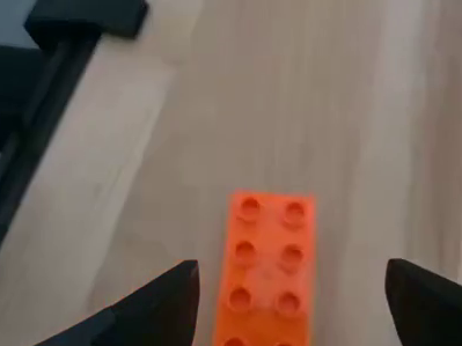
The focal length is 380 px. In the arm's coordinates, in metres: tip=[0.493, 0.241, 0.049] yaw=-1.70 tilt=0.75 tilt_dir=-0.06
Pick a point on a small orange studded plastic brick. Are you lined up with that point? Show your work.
Small orange studded plastic brick: pixel (268, 285)
Going straight down, the gripper lands at: (290, 287)
Error right in the picture: about -0.008 m
Error up in the picture: about 0.000 m
Picture right, in the arm's axes = (cos(yaw), sin(yaw)) = (cos(-1.70), sin(-1.70)) = (-0.129, -0.992)
Picture up, in the arm's axes = (-sin(yaw), cos(yaw)) = (0.992, -0.129)
Move = error right * picture right + error up * picture up = -0.008 * (-0.129, -0.992) + 0.000 * (0.992, -0.129) = (0.001, 0.008) m
Goal = tip + move = (0.493, 0.241) + (0.001, 0.008) = (0.494, 0.249) m
Distance to move = sqrt(0.001^2 + 0.008^2) = 0.008 m
Lined up (within 0.02 m)? 0.008 < 0.02, so yes
